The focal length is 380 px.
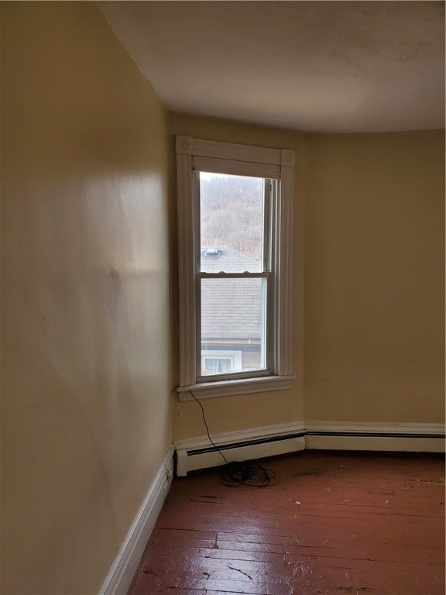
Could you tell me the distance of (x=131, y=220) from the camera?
1.66 m

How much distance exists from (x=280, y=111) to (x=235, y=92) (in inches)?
15.7

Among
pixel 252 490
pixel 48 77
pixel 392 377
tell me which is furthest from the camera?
pixel 392 377

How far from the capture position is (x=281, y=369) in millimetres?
2717

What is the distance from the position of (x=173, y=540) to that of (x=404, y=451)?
1.85 metres

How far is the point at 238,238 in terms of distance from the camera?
8.44ft

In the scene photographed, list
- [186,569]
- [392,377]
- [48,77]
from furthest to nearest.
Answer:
[392,377] → [186,569] → [48,77]

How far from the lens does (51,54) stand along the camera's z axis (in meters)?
1.01

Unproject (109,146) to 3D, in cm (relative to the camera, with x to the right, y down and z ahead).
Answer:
(-43, -57, 142)

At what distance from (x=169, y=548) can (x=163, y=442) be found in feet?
1.81

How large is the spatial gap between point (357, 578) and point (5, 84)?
2.19m

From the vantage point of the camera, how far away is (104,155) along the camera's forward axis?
1381 millimetres

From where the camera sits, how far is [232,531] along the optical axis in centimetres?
197

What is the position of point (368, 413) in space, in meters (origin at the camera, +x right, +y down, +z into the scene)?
(1.09, 0.87, 2.83)

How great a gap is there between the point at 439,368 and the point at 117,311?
244 centimetres

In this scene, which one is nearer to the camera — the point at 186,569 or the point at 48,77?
the point at 48,77

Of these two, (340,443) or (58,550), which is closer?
(58,550)

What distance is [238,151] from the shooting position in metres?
2.46

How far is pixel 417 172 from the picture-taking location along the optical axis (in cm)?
270

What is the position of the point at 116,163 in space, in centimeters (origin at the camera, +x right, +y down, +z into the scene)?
(-42, -53, 150)

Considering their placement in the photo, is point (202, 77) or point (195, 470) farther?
point (195, 470)

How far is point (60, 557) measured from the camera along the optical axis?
1.08m

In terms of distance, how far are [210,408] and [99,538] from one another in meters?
1.28
